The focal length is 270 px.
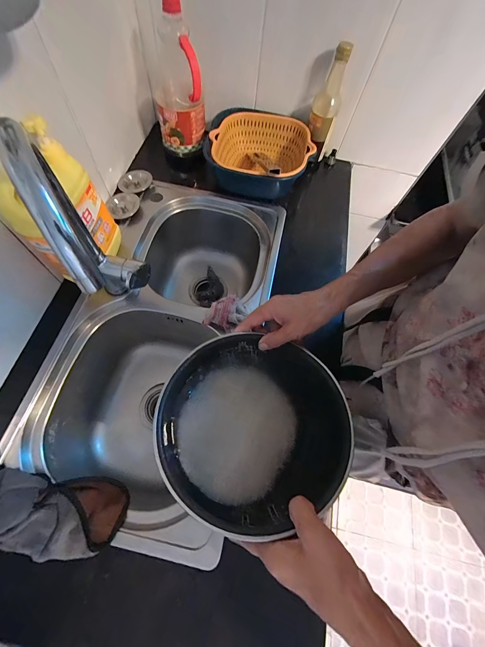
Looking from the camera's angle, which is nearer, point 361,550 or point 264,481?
point 264,481

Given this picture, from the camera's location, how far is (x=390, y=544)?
1.127m

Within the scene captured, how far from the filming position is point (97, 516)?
0.397m

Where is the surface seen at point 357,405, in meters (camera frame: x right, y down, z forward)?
(0.175, 0.125, 0.419)

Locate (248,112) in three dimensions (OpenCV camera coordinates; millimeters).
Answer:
(16, -555, 701)

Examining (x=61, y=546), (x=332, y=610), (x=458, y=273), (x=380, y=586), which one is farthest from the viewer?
(x=380, y=586)

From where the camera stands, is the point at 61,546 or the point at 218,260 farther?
the point at 218,260

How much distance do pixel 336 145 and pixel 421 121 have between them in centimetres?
48.7

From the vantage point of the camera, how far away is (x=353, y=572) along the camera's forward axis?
23.4cm

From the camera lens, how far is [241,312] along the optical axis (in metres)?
0.529

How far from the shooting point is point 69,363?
1.701 ft

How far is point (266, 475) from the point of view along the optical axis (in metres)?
0.392

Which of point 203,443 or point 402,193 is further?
point 402,193

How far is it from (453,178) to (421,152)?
19.4 cm

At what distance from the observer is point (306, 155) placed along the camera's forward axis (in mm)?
633

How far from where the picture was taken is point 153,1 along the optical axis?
61.3 centimetres

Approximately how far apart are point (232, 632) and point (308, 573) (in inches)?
10.35

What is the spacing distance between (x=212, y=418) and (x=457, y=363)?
0.299 meters

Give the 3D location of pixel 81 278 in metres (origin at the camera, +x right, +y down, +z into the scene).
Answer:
(-0.147, -0.041, 0.241)

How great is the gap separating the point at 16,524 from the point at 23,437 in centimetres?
13.2

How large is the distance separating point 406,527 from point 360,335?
4.001 ft

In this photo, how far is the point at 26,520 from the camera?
0.367m

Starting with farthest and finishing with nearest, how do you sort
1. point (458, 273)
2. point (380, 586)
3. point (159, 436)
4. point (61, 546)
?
point (380, 586)
point (61, 546)
point (159, 436)
point (458, 273)
